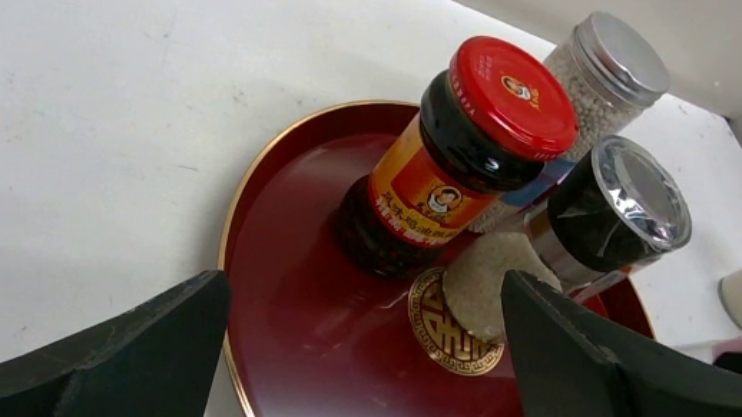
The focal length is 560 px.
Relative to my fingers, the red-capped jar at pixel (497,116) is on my right.
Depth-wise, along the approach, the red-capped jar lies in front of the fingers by 0.095m.
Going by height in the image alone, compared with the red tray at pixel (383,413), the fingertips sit higher.
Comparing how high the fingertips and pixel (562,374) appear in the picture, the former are higher.
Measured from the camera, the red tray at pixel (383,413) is 0.283m away.
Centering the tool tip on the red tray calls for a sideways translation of 0.006m right.
